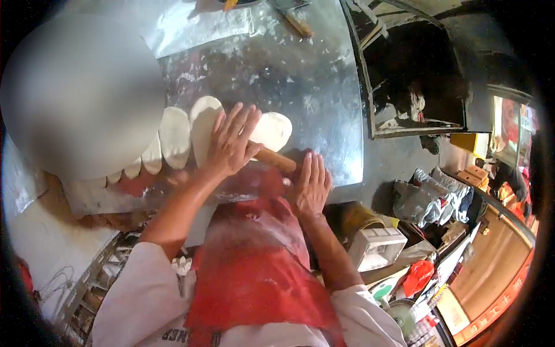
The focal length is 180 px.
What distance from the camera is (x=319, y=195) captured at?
43.0cm

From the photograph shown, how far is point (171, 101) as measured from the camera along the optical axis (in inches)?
14.94

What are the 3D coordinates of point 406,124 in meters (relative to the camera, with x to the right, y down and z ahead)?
(0.632, -0.244, 0.640)

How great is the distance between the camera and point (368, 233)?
981 millimetres

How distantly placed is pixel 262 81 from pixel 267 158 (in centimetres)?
19.0

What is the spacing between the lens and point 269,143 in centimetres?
42.1

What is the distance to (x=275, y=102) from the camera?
0.405m

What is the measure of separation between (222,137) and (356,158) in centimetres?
35.6

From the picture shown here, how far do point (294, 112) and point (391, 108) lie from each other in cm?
109.1

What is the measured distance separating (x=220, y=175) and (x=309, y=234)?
272mm

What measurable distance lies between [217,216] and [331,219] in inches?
40.35

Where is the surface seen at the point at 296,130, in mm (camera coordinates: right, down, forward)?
(59, -114, 432)

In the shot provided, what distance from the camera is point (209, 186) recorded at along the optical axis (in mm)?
360

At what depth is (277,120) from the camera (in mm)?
404

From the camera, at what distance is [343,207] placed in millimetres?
1340

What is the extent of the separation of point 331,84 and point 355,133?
0.485ft

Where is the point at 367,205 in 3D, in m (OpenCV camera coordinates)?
(0.823, 0.252, 1.377)

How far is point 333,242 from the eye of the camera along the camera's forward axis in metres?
0.393
